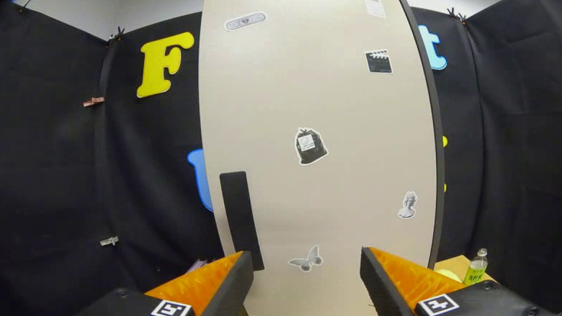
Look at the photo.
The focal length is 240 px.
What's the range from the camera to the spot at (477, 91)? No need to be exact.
Roughly 741 millimetres
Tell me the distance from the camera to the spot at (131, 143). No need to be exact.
Roughly 768 millimetres
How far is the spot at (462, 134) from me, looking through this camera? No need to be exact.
Roughly 773 millimetres
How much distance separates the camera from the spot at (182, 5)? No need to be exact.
Roughly 753 millimetres
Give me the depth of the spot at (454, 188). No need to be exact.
Roughly 799 millimetres
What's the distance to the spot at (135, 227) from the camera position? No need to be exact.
Roughly 775 millimetres
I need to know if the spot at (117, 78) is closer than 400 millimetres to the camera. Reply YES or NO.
NO
